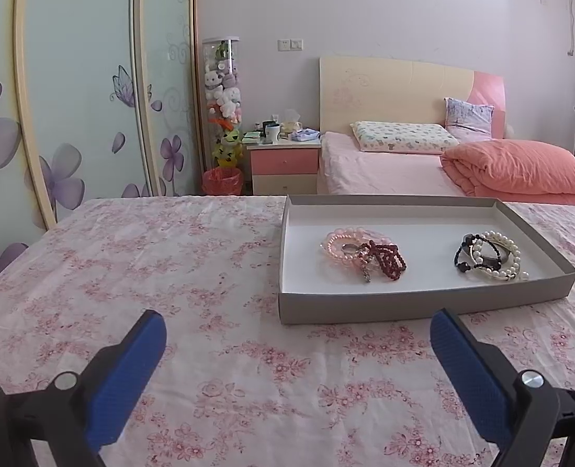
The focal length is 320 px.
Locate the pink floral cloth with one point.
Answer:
[222, 354]

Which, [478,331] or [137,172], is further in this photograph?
[137,172]

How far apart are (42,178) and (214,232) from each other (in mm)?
704

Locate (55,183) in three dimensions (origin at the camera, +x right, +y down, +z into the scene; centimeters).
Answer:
(-76.2, -15.7, 84.2)

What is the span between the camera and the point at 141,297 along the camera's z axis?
0.301 m

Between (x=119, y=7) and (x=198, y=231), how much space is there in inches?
51.99

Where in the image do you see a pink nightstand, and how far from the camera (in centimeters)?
(283,168), 204.4 centimeters

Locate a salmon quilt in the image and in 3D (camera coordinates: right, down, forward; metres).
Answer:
[518,169], at (0.944, -0.256, 1.052)

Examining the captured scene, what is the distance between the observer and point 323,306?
0.841 ft

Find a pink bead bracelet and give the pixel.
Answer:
(342, 244)

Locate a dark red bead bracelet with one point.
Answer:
[387,255]

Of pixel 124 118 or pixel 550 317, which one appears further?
pixel 124 118

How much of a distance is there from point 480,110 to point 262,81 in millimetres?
1613

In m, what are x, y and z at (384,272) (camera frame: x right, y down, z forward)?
(0.102, 0.041, 0.327)

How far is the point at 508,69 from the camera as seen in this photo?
1900 millimetres

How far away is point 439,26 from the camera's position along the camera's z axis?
5.962ft

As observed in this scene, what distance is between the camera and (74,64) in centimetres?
84.3

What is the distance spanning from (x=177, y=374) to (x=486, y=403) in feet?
0.715

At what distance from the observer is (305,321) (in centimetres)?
26.7

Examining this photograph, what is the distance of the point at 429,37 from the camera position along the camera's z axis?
1.867 metres

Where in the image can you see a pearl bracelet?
(505,257)

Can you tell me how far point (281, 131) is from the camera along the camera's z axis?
210.0cm

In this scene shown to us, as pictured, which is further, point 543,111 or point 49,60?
point 543,111
